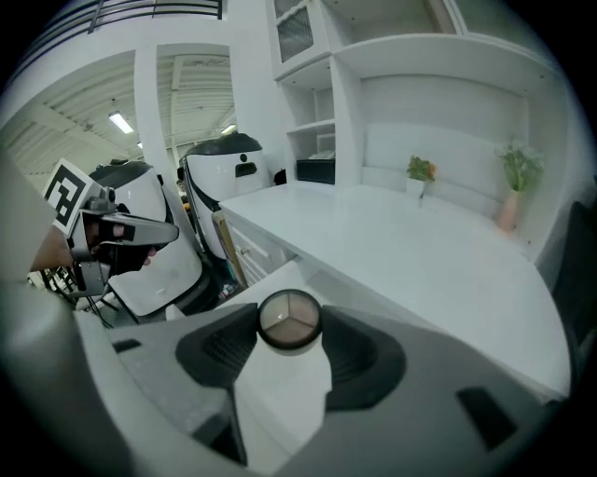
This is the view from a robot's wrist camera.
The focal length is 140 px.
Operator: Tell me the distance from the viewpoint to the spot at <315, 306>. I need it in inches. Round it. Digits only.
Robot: 4
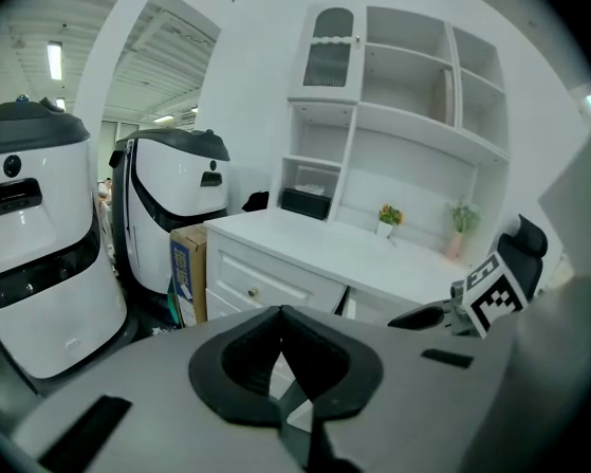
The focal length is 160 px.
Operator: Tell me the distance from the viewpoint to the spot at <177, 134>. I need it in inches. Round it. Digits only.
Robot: 20
